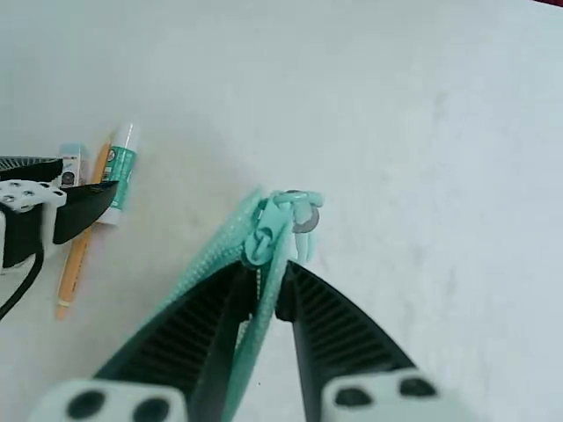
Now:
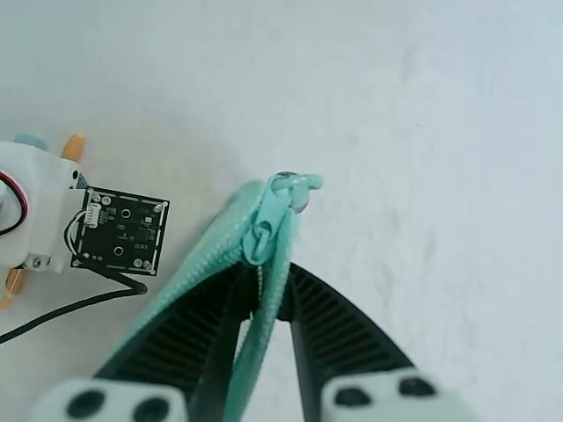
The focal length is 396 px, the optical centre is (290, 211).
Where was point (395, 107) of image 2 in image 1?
[423, 149]
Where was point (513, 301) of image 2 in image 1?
[529, 342]
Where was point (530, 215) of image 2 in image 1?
[547, 260]
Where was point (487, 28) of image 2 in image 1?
[512, 82]
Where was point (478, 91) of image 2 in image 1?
[501, 139]
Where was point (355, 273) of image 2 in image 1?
[378, 304]
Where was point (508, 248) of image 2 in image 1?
[526, 289]
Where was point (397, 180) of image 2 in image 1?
[422, 217]
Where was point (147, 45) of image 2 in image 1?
[198, 77]
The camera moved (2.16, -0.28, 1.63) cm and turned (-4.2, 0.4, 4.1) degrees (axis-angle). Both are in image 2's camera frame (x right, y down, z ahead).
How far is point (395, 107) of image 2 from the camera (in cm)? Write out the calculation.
In image 1: (423, 149)
Lens distortion: small
With the camera's turn undone = (423, 149) rotated by (4.2, -0.4, -4.1) degrees = (416, 110)
Parallax in x = 416 - 395 = 21 px
Pixels from centre = 416 - 290 = 126 px
Depth = (focal length * move right - pixels from centre * move ahead) / parallax = (396 * 2.16 - 126 * 1.63) / 21 = (855.36 - 205.38) / 21 = 649.98 / 21 = 31.0 cm
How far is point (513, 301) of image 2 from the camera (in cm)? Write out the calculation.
In image 1: (529, 342)
Lens distortion: small
With the camera's turn undone = (529, 342) rotated by (4.2, -0.4, -4.1) degrees = (528, 293)
Parallax in x = 528 - 513 = 15 px
Pixels from centre = 528 - 290 = 238 px
Depth = (focal length * move right - pixels from centre * move ahead) / parallax = (396 * 2.16 - 238 * 1.63) / 15 = (855.36 - 387.94) / 15 = 467.42 / 15 = 31.2 cm
